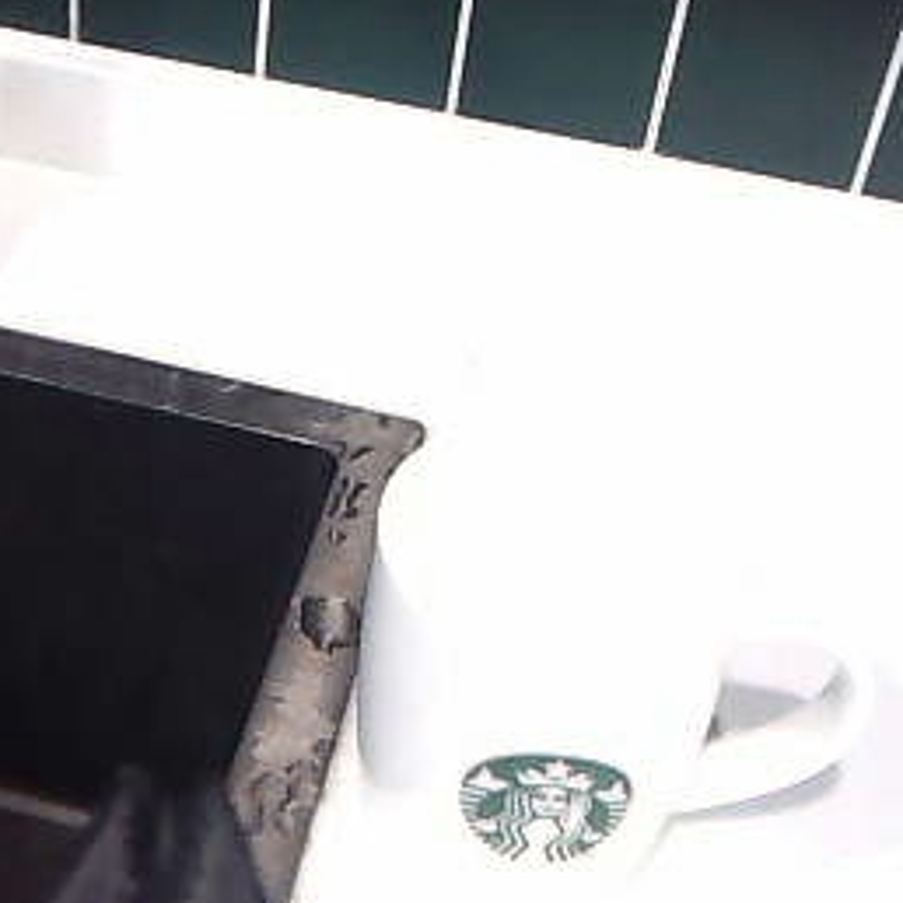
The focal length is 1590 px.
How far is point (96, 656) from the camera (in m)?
0.590
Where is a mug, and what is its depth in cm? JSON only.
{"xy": [547, 705], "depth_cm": 34.4}
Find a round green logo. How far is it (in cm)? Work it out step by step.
Location: (547, 803)
Edge pixels: (460, 810), (628, 810)
Apparent size = 628 - 460 = 168 px
Actual size ≈ 3.8 cm
Distance from the camera = focal length * actual size / apparent size = 1590 * 3.8 / 168 = 36.0 cm
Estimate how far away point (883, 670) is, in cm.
47.1
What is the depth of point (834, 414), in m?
0.575
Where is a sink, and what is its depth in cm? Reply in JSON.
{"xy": [40, 544], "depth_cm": 57.0}
